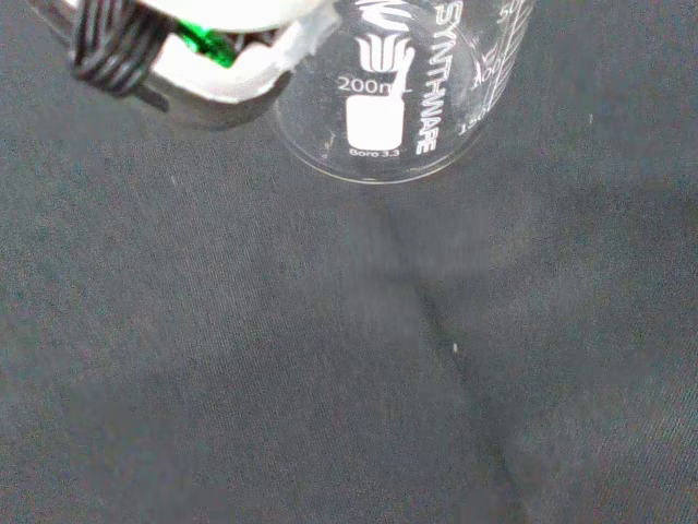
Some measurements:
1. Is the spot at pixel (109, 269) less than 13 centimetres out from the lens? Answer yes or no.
no
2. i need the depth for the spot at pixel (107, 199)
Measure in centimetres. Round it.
25
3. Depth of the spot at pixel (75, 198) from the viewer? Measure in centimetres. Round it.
25
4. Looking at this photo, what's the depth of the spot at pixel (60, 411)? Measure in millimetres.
222
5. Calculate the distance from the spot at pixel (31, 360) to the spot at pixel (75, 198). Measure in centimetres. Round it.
6
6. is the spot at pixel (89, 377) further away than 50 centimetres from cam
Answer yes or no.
no
